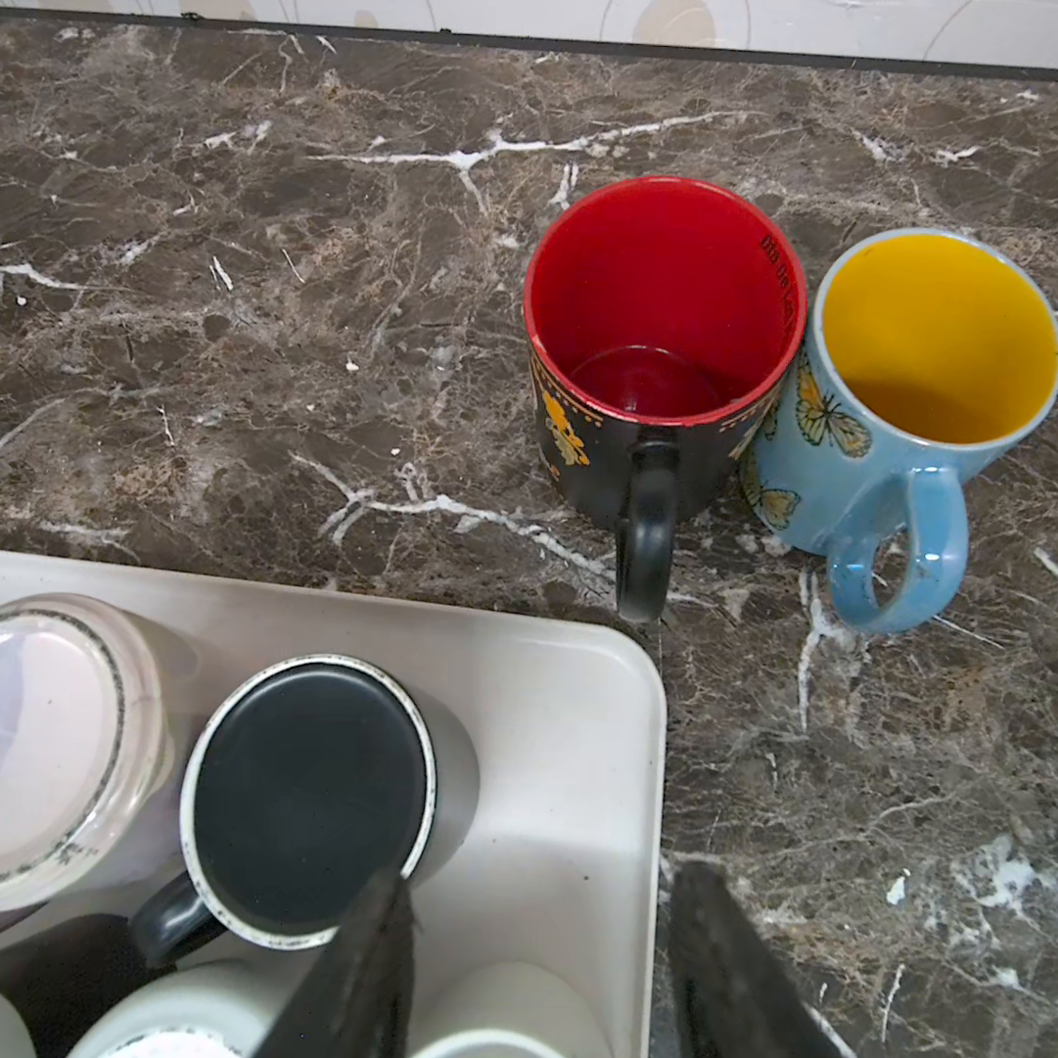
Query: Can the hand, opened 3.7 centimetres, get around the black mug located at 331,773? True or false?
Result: false
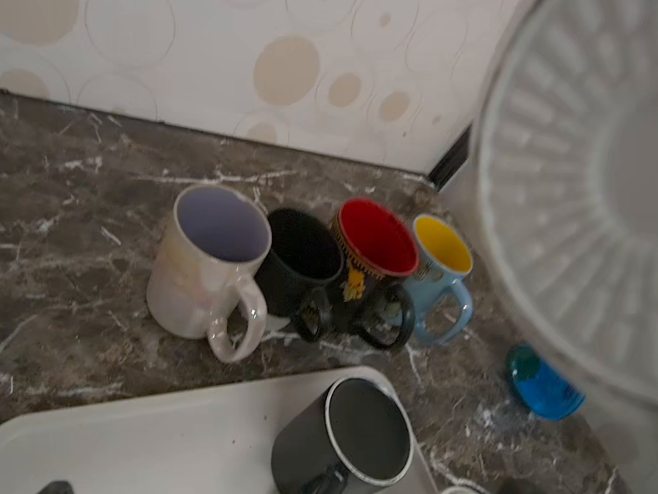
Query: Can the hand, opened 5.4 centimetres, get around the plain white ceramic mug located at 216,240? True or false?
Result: false
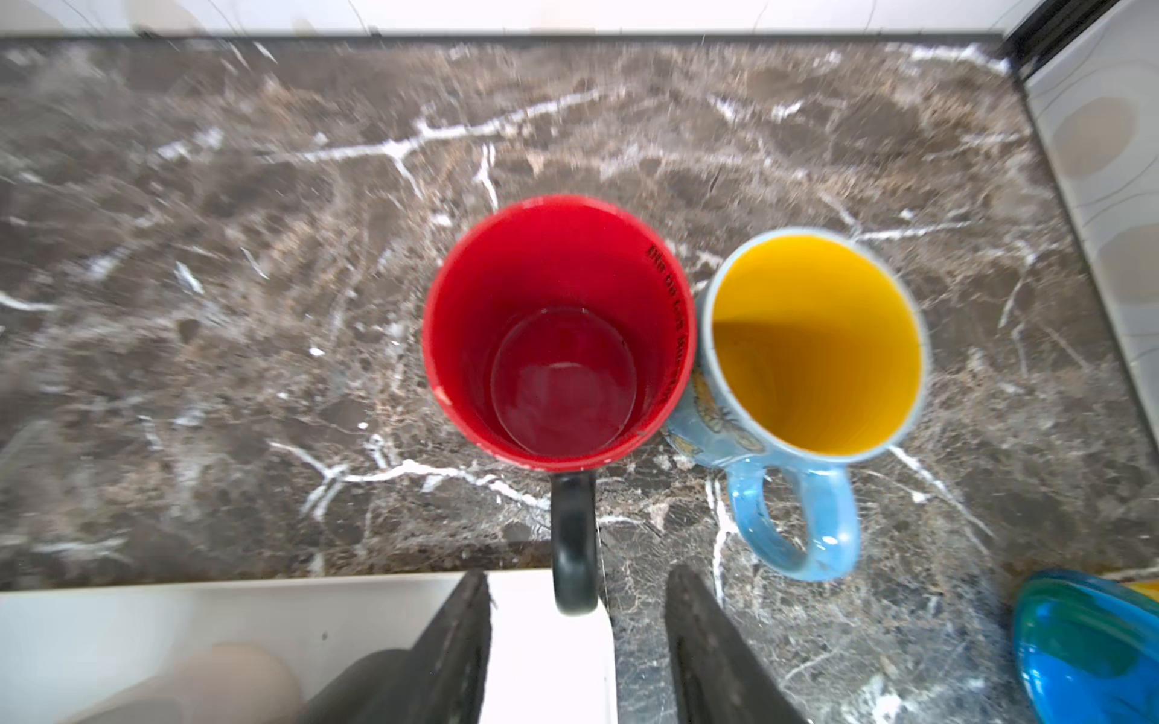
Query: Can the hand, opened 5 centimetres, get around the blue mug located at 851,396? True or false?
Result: false
